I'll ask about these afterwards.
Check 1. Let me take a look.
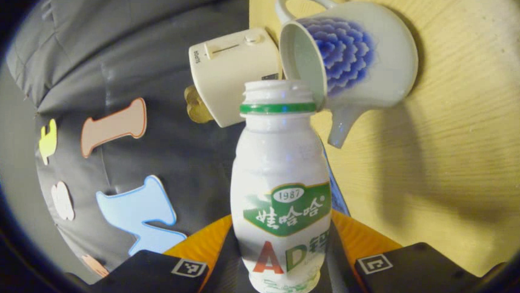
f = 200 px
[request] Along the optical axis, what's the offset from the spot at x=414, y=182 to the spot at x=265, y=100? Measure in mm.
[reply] Approx. -51mm
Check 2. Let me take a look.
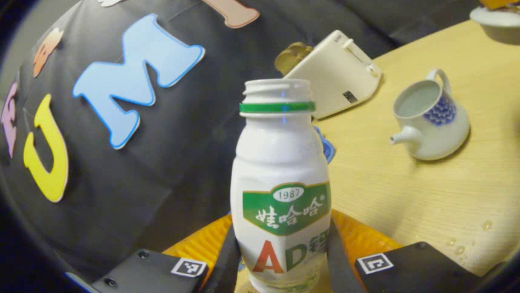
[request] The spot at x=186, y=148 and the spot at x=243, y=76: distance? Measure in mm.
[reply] Approx. 255mm
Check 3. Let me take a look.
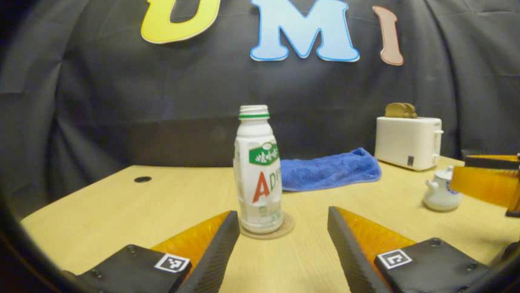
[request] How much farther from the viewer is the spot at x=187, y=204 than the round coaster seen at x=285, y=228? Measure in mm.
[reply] Approx. 96mm
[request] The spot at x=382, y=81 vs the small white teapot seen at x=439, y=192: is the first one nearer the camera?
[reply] No
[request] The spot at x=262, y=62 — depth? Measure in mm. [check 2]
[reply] Approx. 497mm
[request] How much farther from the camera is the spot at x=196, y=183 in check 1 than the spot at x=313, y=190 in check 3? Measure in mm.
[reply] 74mm
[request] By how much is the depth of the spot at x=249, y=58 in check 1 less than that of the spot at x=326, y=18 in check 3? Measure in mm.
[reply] 171mm
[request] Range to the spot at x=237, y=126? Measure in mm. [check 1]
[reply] Approx. 528mm
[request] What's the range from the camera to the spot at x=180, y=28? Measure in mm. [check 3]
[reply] Approx. 492mm
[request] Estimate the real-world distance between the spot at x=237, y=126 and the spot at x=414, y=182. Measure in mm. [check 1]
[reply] Approx. 451mm
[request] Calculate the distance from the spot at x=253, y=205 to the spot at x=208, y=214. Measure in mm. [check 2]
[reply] Approx. 452mm
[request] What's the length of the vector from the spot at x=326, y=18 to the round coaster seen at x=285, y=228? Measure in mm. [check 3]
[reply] Approx. 679mm
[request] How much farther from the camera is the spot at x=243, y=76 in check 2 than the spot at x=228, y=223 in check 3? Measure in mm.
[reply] 368mm
